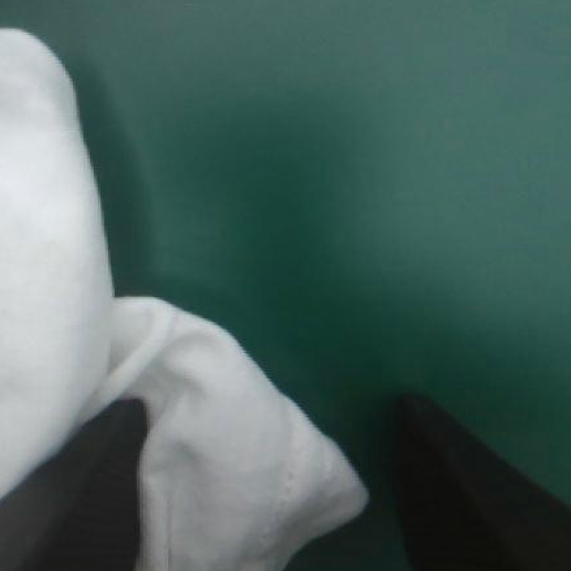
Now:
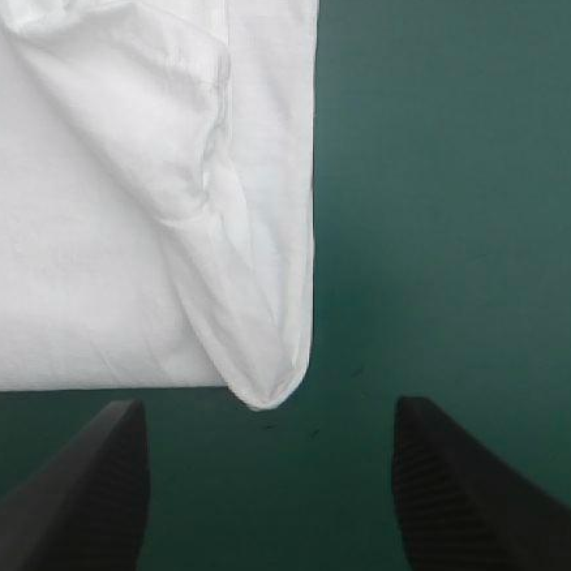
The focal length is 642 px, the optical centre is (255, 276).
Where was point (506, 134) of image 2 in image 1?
out of view
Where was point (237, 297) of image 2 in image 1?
out of view
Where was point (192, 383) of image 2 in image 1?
out of view
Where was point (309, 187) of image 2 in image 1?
out of view
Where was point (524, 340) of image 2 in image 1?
out of view
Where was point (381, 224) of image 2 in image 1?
out of view
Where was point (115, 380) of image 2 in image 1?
out of view
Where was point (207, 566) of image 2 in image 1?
out of view
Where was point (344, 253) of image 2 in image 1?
out of view
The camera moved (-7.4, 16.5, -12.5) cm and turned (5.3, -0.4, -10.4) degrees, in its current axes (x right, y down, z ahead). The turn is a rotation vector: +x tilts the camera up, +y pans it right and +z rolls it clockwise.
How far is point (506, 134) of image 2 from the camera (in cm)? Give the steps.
Match in image 1: out of view, so can't triangulate
Depth by eye ≈ 25.4 cm
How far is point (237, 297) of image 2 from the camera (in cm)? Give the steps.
Match in image 1: out of view, so can't triangulate
Depth by eye ≈ 26.1 cm
